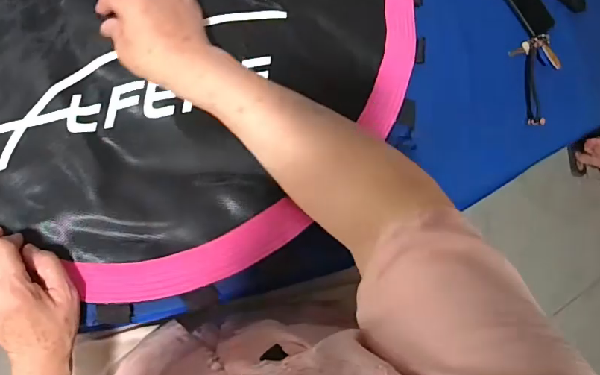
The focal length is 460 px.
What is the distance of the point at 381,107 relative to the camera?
51.0cm

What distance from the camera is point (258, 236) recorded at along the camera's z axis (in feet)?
1.419

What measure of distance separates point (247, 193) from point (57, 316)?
0.213 m

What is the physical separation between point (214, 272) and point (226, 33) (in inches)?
10.22

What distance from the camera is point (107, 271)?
40.2 centimetres

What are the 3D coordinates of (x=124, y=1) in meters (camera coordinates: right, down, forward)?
(-0.159, -0.170, 0.375)

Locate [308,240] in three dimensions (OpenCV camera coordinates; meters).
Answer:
(0.012, 0.062, 0.547)

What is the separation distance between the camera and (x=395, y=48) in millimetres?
520

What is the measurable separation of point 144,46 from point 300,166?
0.174 metres

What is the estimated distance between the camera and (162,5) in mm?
373

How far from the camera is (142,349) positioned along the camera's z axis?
1.621ft

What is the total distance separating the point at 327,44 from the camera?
1.668 ft

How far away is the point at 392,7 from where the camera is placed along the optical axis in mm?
527

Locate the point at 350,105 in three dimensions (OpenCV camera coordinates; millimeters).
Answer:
(57, -89, 506)

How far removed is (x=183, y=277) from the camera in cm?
41.5
